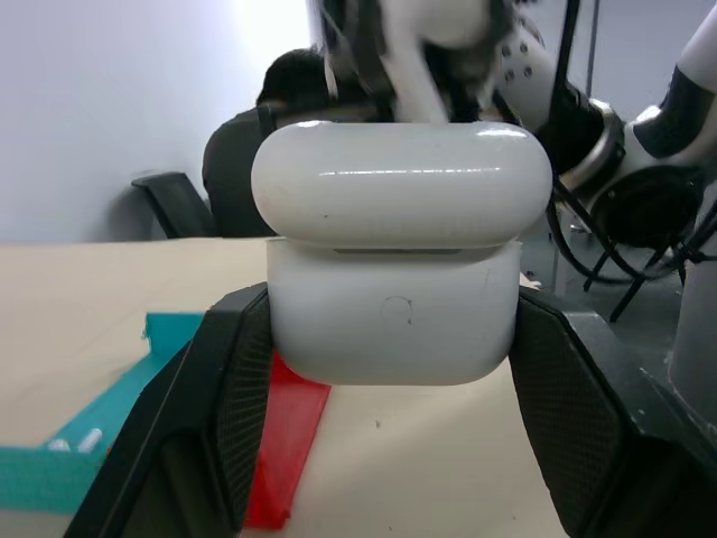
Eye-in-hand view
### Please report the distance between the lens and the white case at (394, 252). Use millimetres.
Approx. 82mm

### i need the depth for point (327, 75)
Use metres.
Approx. 0.175m

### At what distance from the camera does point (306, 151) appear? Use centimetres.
Approx. 7.8cm

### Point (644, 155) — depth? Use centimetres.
Approx. 28.7cm

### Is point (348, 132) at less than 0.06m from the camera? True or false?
False

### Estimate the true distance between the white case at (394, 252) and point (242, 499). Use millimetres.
Approx. 49mm

